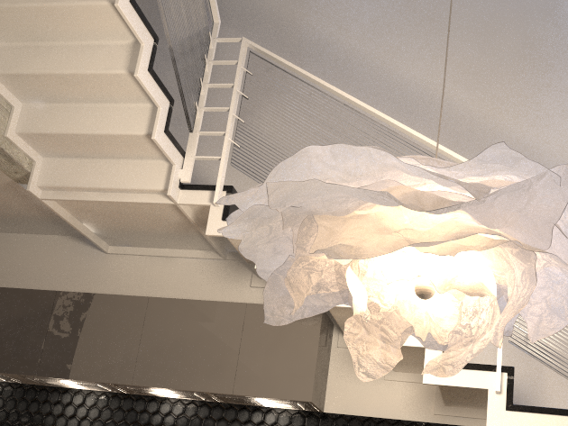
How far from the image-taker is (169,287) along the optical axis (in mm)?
5086

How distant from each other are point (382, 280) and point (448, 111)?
3162 millimetres

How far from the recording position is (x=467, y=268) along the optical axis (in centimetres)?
192

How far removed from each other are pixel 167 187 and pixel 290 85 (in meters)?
0.86

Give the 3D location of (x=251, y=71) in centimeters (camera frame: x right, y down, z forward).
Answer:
(-18, -77, 443)

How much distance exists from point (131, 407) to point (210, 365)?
71 centimetres

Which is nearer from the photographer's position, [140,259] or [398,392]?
[398,392]

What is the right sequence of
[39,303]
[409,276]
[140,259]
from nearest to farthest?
[409,276], [39,303], [140,259]

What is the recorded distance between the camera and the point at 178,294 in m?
5.05

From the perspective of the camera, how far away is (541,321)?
2.19 meters

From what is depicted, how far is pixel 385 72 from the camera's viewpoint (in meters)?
5.34

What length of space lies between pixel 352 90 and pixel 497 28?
40.3 inches

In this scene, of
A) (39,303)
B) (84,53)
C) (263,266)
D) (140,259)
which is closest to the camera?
(263,266)

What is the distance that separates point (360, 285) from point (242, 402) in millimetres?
2722

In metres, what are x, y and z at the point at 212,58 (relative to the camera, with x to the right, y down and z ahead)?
(-0.40, -0.86, 4.52)

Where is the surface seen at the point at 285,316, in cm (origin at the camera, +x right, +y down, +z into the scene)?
(0, 31, 238)

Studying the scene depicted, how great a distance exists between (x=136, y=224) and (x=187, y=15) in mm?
1311

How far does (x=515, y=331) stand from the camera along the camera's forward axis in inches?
139

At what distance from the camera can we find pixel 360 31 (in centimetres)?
552

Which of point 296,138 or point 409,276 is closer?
point 409,276

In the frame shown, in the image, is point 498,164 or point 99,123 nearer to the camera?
point 498,164

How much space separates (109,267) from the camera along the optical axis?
5.24m

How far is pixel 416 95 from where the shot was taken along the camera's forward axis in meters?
5.22
